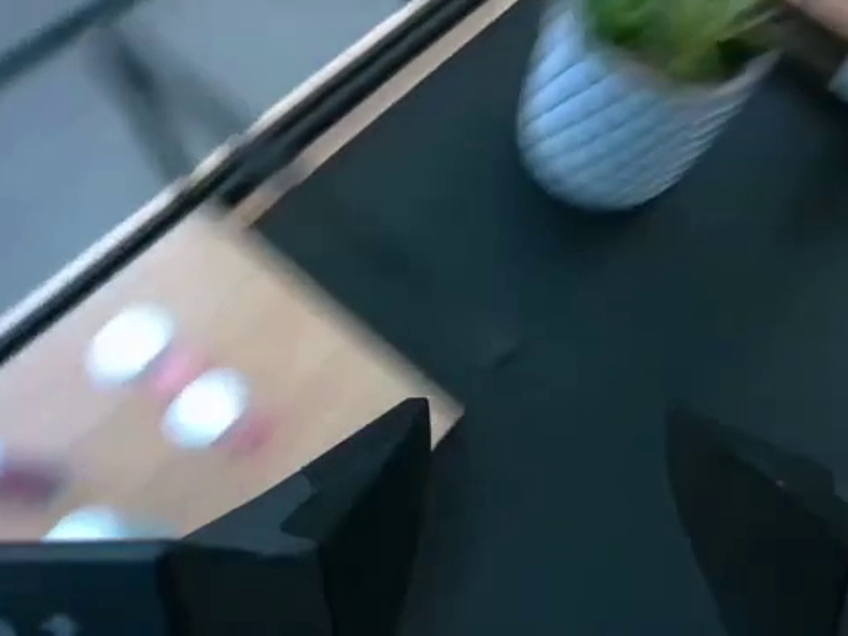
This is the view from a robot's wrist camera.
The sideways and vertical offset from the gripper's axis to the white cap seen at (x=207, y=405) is 16.3 cm to the left and 8.7 cm down.
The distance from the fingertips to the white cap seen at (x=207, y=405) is 25.1 cm.
